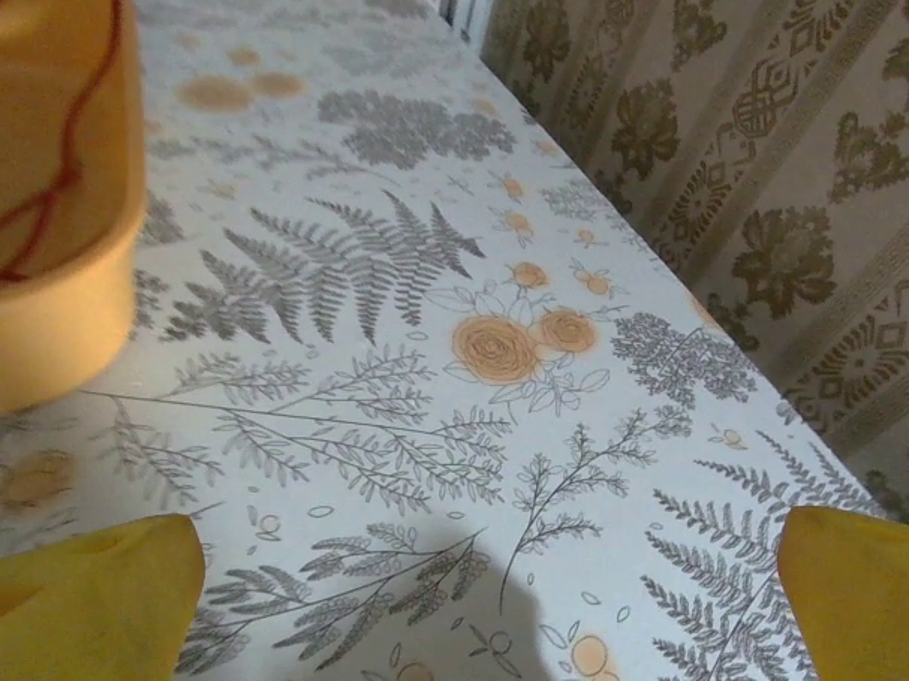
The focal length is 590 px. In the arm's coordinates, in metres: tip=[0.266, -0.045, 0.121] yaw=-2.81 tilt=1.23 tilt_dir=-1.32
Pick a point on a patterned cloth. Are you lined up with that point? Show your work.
Patterned cloth: pixel (460, 445)
Where the gripper would land if it went straight down: below the image
Offset right in the image: about 0.013 m
Offset up in the image: about 0.087 m
Image right, in the arm's axes = (cos(yaw), sin(yaw)) = (cos(-2.81), sin(-2.81)) = (-0.946, -0.326)
Image up, in the arm's axes = (-sin(yaw), cos(yaw)) = (0.326, -0.946)
Move = offset right * image right + offset up * image up = 0.013 * (-0.946, -0.326) + 0.087 * (0.326, -0.946) = (0.016, -0.087) m
New position = tip + move = (0.266, -0.045) + (0.016, -0.087) = (0.282, -0.132) m
Length of the move = sqrt(0.016^2 + (-0.087)^2) = 0.088 m
Lined up (within 0.02 m)? 0.088 >= 0.02, so no
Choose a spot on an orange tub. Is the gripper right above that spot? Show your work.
Orange tub: pixel (65, 318)
Where the gripper would land if it went straight down: below the image
Offset right in the image: about -0.114 m
Offset up in the image: about 0.083 m
Image right, in the arm's axes = (cos(yaw), sin(yaw)) = (cos(-2.81), sin(-2.81)) = (-0.946, -0.326)
Image up, in the arm's axes = (-sin(yaw), cos(yaw)) = (0.326, -0.946)
Move = offset right * image right + offset up * image up = -0.114 * (-0.946, -0.326) + 0.083 * (0.326, -0.946) = (0.135, -0.041) m
New position = tip + move = (0.266, -0.045) + (0.135, -0.041) = (0.401, -0.086) m
Length of the move = sqrt(0.135^2 + (-0.041)^2) = 0.141 m
Lined up (within 0.02 m)? 0.141 >= 0.02, so no
